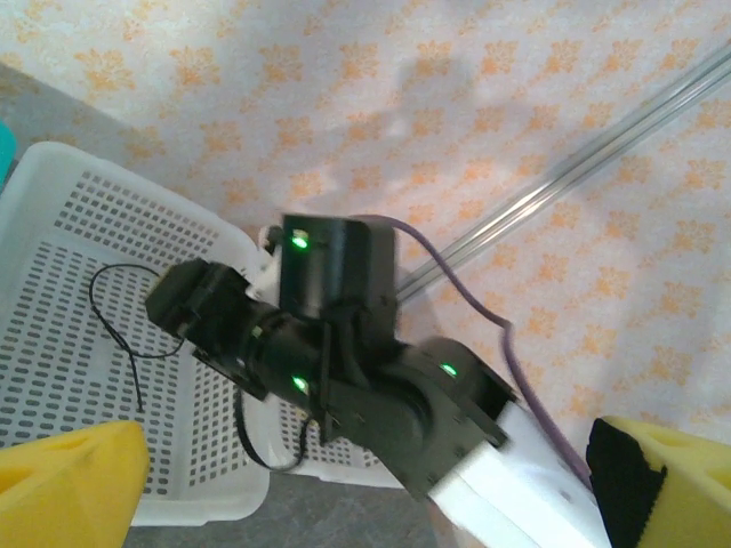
What distance is pixel x=356, y=379 from the camera at? Reply in plain English. Roughly 24.4 centimeters from the viewpoint.
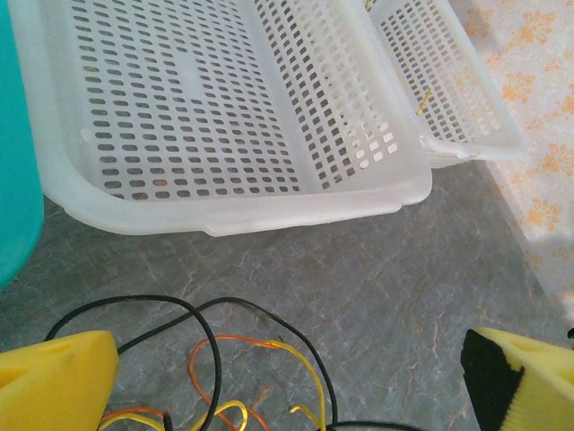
What distance is pixel x=430, y=368 from the camera at? Reply in plain English. Roughly 34.7 centimeters from the viewpoint.
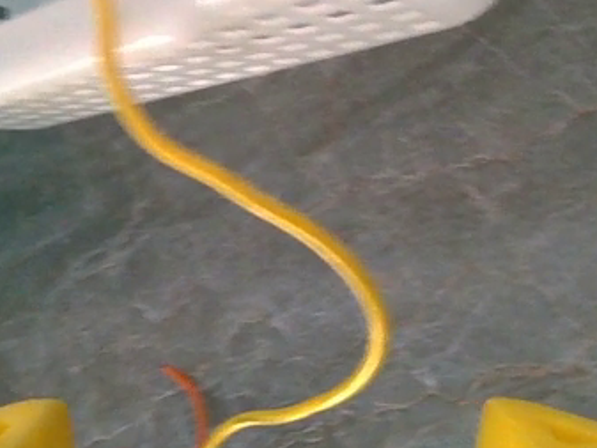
What distance is pixel x=124, y=264 from the camera at? Reply in plain English. Roughly 24.3 centimeters from the viewpoint.
